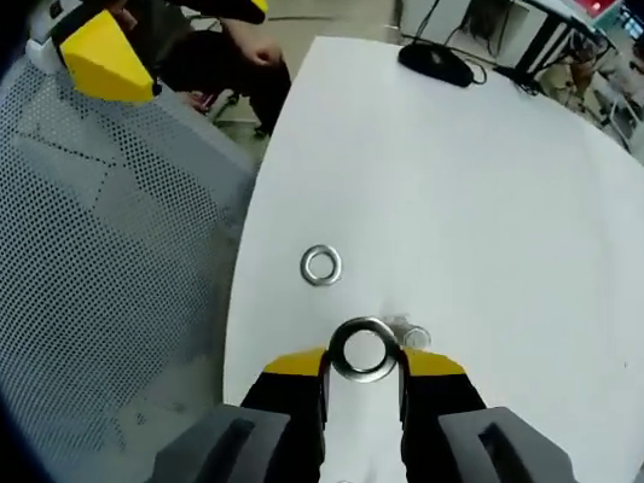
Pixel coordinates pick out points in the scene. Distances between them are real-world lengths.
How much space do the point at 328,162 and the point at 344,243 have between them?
8.8cm

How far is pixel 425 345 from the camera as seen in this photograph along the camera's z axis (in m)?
0.141

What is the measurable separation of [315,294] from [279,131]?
18.4 cm

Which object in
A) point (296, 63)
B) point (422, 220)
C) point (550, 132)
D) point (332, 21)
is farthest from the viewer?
point (332, 21)

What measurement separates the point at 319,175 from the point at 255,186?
2.63 inches

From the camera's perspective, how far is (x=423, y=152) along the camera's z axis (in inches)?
10.00

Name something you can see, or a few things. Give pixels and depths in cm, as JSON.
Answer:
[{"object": "held washer", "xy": [365, 350], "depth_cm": 20.7}, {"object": "stud", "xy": [412, 337], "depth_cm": 14.5}, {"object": "black mouse", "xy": [439, 64], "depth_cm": 26.9}]

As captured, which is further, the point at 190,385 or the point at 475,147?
the point at 475,147

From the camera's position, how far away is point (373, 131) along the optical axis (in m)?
0.264

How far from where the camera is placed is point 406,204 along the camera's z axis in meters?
0.239

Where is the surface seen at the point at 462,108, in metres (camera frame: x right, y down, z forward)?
(0.183, -0.181, 0.271)

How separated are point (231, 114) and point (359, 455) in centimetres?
154.8

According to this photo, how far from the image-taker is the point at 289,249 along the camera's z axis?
0.234 metres

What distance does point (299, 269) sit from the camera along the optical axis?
0.752 ft

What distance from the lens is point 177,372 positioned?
19.4cm

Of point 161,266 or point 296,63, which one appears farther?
point 296,63

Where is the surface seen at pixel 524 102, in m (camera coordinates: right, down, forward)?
(0.329, -0.237, 0.276)

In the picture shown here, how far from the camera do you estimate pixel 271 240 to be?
238 mm
